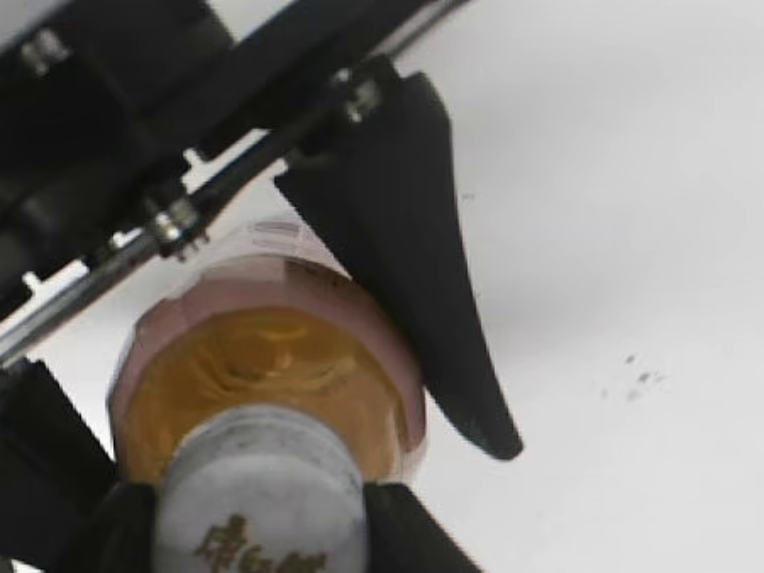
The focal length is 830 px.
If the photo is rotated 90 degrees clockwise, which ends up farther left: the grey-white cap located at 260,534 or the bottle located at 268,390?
the grey-white cap
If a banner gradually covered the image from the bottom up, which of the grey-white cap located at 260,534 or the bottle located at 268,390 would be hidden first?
the grey-white cap
